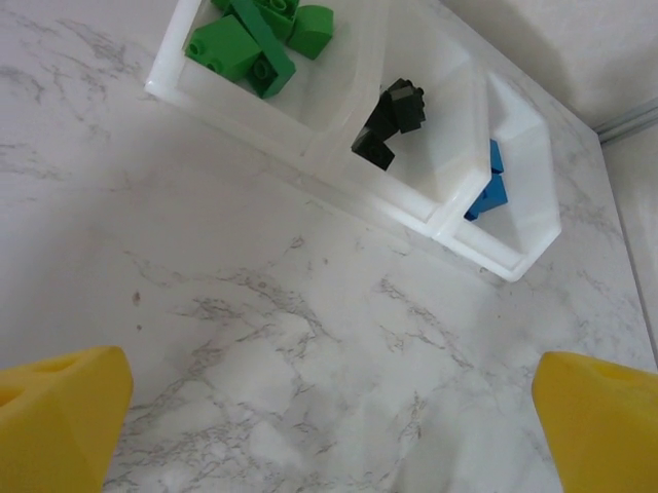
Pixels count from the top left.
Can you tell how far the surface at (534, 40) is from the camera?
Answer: approximately 63.0cm
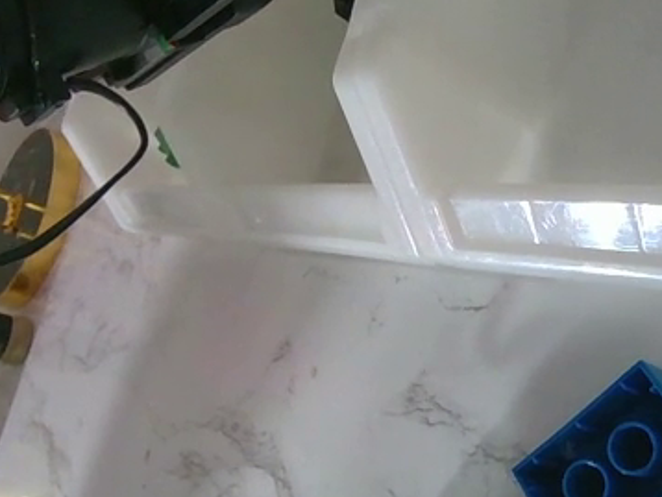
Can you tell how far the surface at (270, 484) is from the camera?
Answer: approximately 30.6cm
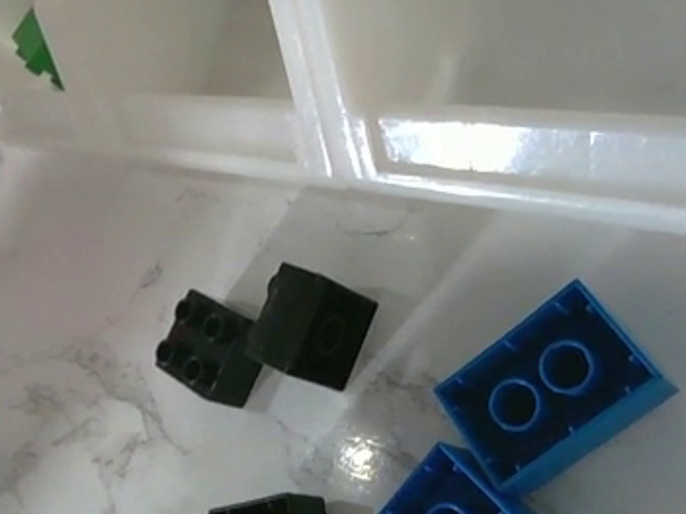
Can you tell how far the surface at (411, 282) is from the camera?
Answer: approximately 25.2cm
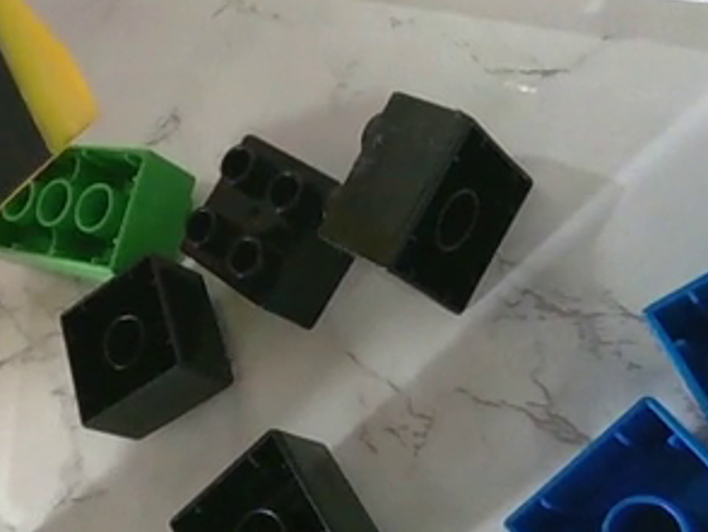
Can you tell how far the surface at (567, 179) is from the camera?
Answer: approximately 19.6cm
